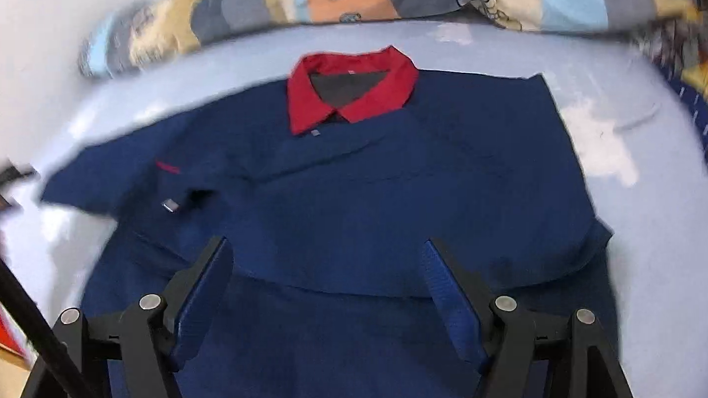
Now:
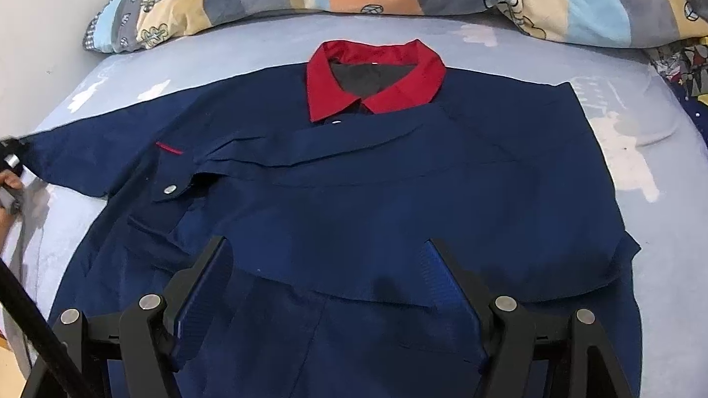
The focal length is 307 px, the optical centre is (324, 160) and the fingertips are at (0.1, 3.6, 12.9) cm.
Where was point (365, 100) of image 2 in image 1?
[341, 109]
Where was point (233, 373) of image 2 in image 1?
[234, 368]
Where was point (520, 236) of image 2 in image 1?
[491, 228]
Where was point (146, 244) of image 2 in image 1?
[151, 256]
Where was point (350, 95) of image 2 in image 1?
[328, 106]
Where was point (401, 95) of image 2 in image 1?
[375, 102]
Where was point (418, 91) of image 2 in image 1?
[390, 97]
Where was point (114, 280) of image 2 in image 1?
[123, 289]
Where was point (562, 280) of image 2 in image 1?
[533, 268]
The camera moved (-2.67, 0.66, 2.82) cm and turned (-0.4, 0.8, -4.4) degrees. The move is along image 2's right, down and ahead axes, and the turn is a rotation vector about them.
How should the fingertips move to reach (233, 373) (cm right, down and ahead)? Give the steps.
In image 1: (234, 368)
Lens distortion: too large to triangulate
Depth by eye ≈ 17.8 cm
Right of the camera ≈ -6.6 cm
Down from the camera ≈ 15.6 cm
Offset = (right, down, depth) − fingertips = (-6.6, 15.6, 17.8) − (0.1, 3.6, 12.9) = (-6.7, 12.0, 4.9) cm
Between the fingers? no
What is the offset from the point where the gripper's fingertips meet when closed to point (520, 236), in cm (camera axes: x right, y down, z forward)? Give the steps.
In image 1: (491, 228)
Lens distortion: too large to triangulate
Depth by eye ≈ 20.7 cm
Right of the camera ≈ 16.0 cm
Down from the camera ≈ 6.2 cm
Offset = (right, down, depth) − fingertips = (16.0, 6.2, 20.7) − (0.1, 3.6, 12.9) = (15.9, 2.6, 7.8) cm
Between the fingers? no
